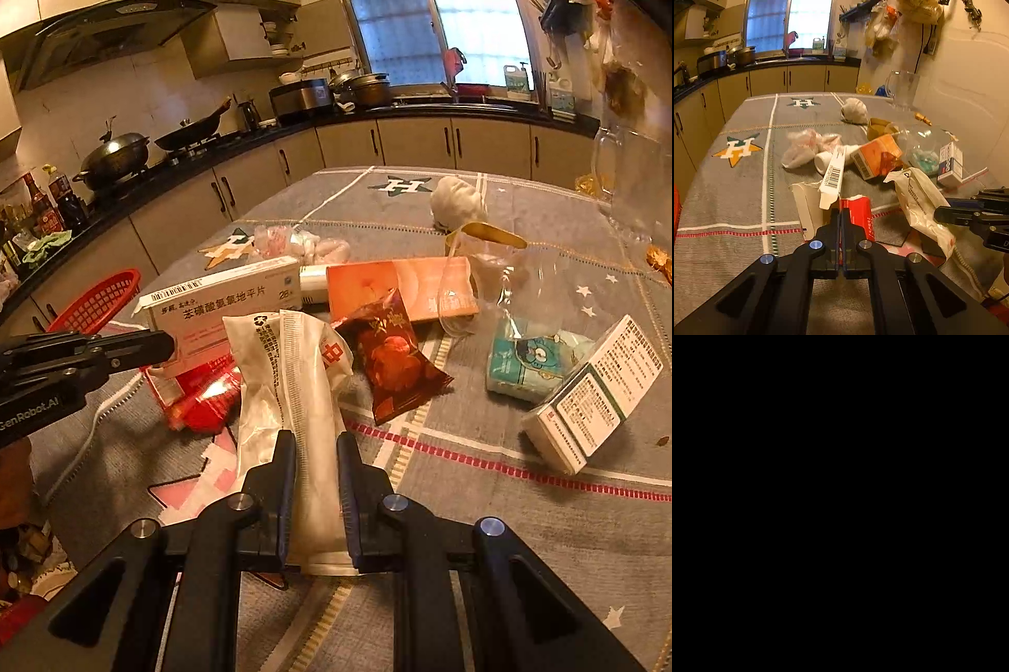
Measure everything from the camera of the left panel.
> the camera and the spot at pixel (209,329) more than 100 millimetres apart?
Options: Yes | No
Yes
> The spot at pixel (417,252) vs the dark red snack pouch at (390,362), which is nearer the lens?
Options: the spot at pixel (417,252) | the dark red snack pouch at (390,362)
the dark red snack pouch at (390,362)
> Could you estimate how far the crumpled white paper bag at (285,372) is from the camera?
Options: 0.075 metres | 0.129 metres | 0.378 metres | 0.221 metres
0.129 metres
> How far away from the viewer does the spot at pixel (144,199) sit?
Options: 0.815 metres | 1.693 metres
0.815 metres
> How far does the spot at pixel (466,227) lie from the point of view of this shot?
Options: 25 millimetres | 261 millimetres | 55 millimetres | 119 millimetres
261 millimetres
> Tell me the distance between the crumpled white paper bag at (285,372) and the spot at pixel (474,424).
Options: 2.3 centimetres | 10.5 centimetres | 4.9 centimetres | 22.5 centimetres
10.5 centimetres
